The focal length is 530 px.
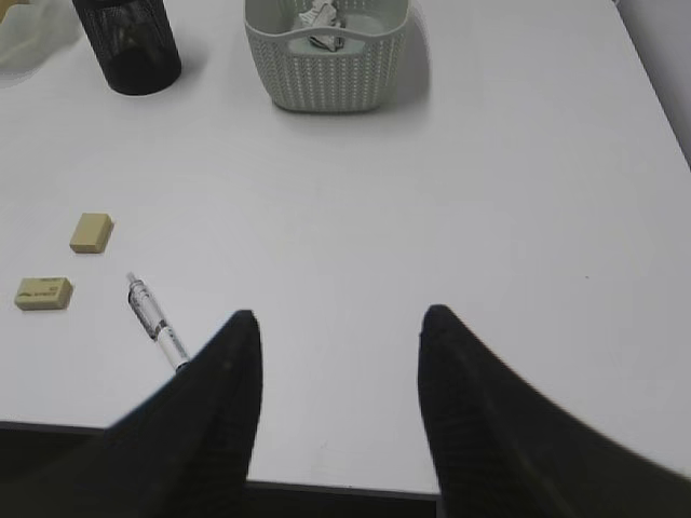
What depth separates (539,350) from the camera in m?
0.366

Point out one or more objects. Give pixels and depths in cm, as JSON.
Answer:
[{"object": "pen", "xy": [151, 318], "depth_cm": 37.5}]

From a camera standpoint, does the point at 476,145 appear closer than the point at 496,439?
No

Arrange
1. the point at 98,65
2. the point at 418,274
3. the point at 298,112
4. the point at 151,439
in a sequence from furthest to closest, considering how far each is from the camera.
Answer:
the point at 98,65
the point at 298,112
the point at 418,274
the point at 151,439

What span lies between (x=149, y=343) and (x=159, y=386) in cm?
3.4

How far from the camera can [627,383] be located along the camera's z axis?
350 mm

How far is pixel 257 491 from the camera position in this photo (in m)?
0.324

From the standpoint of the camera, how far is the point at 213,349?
97 mm

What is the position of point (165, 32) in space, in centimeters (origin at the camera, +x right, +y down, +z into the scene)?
(-17.9, -20.3, 52.5)

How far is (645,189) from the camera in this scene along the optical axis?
0.453m

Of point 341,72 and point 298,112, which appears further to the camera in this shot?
point 298,112

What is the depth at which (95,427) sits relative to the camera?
33.8 cm

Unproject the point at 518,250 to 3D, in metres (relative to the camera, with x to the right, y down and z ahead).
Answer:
(0.134, 0.009, 0.416)

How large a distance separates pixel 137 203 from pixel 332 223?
0.549 ft

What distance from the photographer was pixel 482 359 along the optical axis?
0.308ft

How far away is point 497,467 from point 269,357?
1.006 ft

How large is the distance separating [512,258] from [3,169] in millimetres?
447

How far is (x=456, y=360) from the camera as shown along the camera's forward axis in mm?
93
